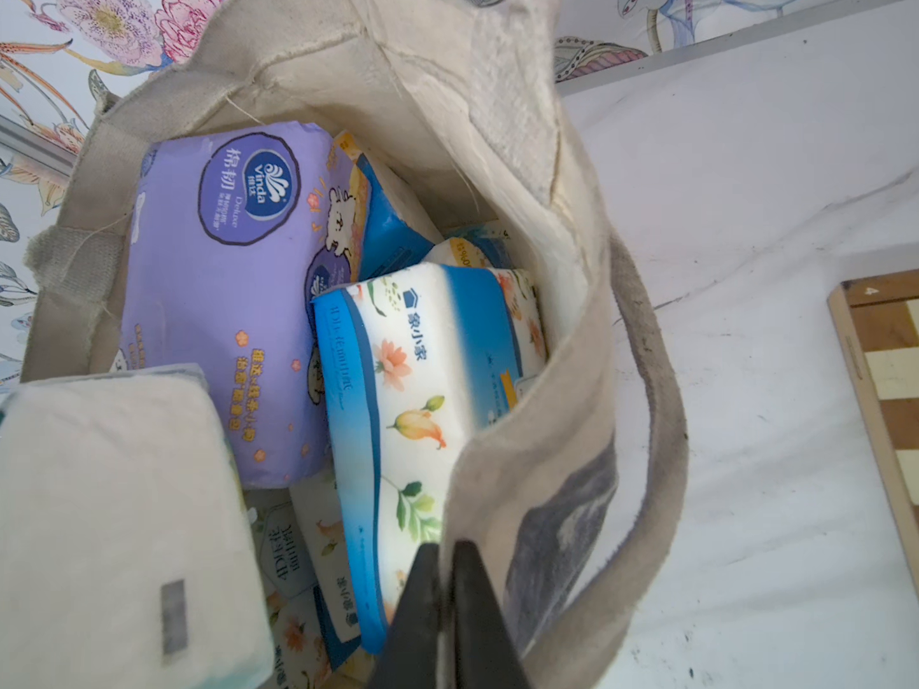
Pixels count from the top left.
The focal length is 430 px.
Is the lilac pack at <230, 305> leftward or rightward of the gripper? Confirmed: left.
would 2 in of forward travel leave the gripper short of the canvas bag at <427, 79> yes
Could you tell me the side and height adjustment to line the gripper up with the canvas bag at <427, 79>, in inches? No need to be exact. 0 in left and 4 in up.
How far does the TCP still need to travel forward to reach the level of the lilac pack at <230, 305>, in inches? No need to be exact. Estimated 3 in.
